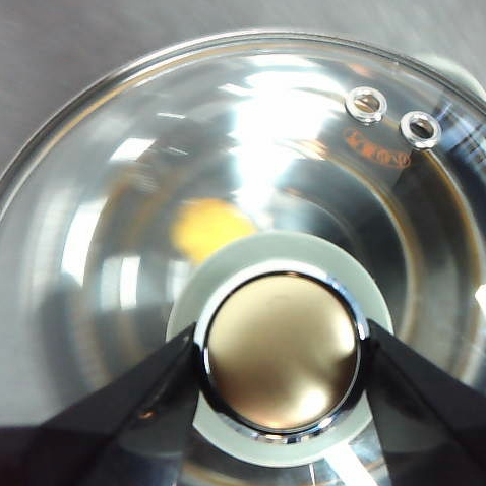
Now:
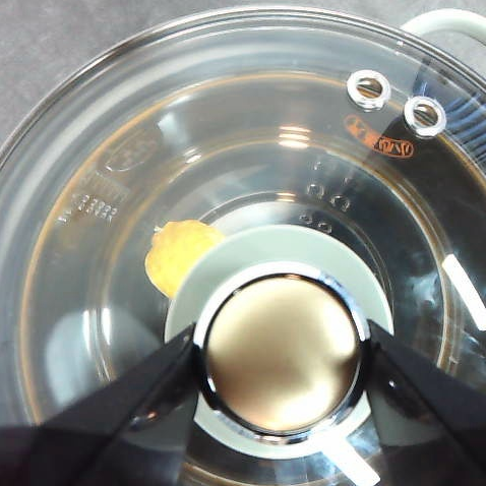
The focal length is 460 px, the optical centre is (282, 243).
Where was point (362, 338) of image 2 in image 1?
moved
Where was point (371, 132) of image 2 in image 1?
[369, 144]
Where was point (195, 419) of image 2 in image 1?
moved
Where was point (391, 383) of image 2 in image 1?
on the gripper
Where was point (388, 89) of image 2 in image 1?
[385, 105]
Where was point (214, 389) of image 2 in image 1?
moved
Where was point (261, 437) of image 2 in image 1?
moved
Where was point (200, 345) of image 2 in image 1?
moved
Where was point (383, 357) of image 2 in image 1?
on the gripper
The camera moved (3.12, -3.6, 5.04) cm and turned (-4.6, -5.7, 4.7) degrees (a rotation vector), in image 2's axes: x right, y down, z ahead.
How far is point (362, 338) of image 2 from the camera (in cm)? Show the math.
Same point in image 1: it moved, so can't triangulate
Depth by eye ≈ 11.4 cm
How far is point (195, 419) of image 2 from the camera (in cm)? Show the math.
Same point in image 1: it moved, so can't triangulate
Depth by eye ≈ 13.1 cm
